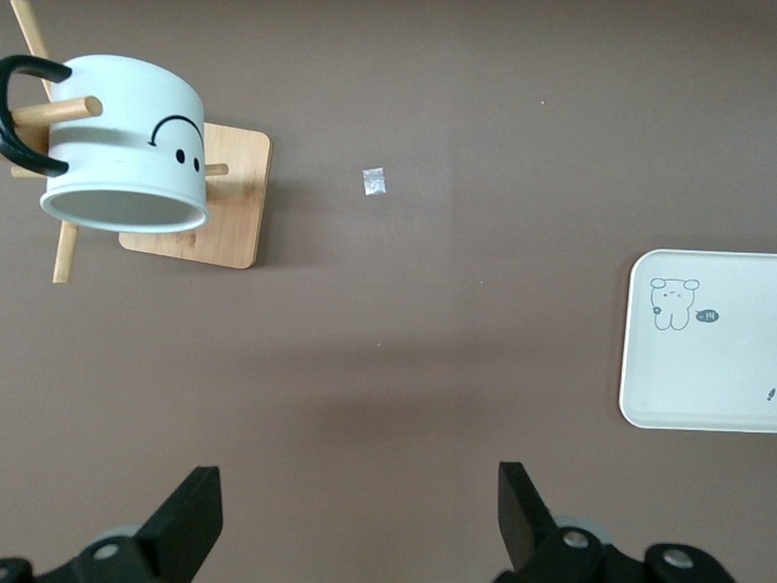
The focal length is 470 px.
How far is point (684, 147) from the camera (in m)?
0.553
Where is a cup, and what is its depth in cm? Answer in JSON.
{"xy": [125, 169], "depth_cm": 27.1}
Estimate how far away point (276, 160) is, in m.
0.556
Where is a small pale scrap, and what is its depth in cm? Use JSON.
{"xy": [373, 176], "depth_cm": 55.7}
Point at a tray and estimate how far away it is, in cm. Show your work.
Location: (699, 346)
Opposite edges: (697, 429), (703, 251)
Size in pixels = sqrt((703 - 697)^2 + (429 - 251)^2) = 178 px
Real size ≈ 22.0 cm
Depth = focal length * real size / size in pixels = 470 * 22.0 / 178 = 58.1 cm
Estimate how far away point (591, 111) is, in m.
0.550
